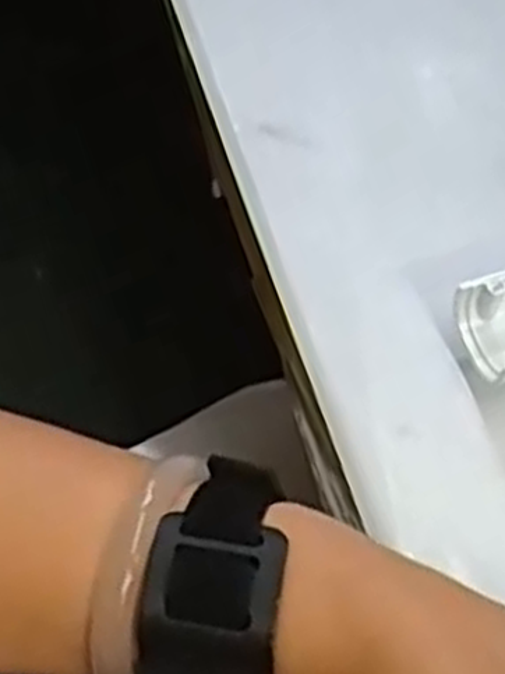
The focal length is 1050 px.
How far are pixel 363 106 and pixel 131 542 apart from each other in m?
0.212

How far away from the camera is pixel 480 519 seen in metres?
0.341

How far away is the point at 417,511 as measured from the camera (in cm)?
34.2

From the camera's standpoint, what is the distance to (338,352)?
0.372 meters

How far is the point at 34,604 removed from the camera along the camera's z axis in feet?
0.957

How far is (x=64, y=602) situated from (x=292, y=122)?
0.213 metres

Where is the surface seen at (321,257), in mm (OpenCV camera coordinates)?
(26, -30, 391)

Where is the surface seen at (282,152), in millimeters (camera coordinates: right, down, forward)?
(12, -73, 410)

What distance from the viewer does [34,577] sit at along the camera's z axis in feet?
0.945

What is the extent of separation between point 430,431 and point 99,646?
0.425ft

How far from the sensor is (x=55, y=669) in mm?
305

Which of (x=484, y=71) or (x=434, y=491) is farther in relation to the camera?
(x=484, y=71)

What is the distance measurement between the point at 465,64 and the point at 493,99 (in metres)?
0.020

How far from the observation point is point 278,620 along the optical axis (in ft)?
0.895

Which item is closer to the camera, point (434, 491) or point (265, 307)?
point (434, 491)

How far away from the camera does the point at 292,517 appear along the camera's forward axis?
0.964 feet

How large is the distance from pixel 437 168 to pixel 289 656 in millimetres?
207

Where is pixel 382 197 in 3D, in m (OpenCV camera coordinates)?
(0.050, -0.053, 0.401)

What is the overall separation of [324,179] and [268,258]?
0.135ft

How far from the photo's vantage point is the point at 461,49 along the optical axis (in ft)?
1.418
